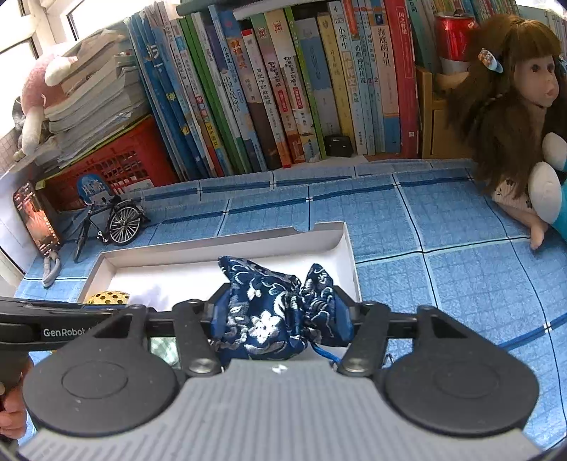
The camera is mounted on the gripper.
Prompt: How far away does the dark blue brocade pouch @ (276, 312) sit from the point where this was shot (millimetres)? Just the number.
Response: 122

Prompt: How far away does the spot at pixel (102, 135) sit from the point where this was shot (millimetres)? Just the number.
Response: 305

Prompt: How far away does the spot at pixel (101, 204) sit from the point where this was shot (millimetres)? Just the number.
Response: 402

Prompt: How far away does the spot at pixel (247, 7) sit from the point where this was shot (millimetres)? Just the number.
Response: 238

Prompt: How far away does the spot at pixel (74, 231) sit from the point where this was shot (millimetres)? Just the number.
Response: 421

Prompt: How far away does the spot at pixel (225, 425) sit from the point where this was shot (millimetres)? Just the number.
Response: 38

